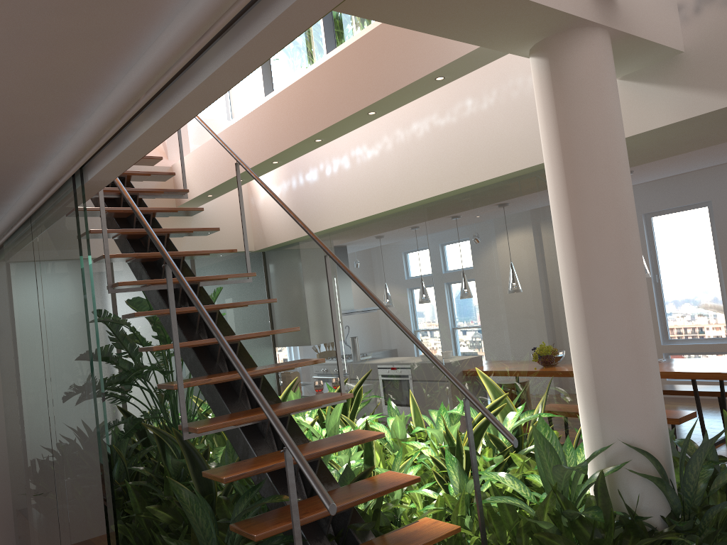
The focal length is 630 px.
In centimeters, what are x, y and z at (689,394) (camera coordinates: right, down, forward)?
(318, 120, 615)

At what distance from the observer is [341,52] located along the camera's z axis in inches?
147

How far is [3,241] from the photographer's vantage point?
4.03m

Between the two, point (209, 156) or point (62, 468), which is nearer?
point (62, 468)

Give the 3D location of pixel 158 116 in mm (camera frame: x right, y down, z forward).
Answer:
(-675, -516, 2075)

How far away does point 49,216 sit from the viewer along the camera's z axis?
310 centimetres

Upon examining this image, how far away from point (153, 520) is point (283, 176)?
3419 mm

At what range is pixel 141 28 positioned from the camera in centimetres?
160

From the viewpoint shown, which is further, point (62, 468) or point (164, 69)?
point (62, 468)

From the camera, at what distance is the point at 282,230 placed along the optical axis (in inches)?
230

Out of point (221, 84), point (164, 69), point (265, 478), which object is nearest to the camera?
point (164, 69)

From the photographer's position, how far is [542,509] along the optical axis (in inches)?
93.9

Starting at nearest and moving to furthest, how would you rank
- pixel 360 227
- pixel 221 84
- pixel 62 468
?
pixel 221 84 → pixel 62 468 → pixel 360 227

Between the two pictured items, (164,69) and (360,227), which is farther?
(360,227)

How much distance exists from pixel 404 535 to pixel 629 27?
2.26 m

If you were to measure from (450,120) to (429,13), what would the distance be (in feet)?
6.30

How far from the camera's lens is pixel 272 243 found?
19.7ft

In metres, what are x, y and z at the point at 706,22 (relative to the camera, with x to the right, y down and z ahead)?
(1.56, -1.13, 2.85)

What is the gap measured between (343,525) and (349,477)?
35cm

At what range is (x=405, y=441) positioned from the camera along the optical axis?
3.86m

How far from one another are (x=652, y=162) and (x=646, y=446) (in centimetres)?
378

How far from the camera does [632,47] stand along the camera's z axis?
2800 mm

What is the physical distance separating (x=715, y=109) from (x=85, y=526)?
3.46 m
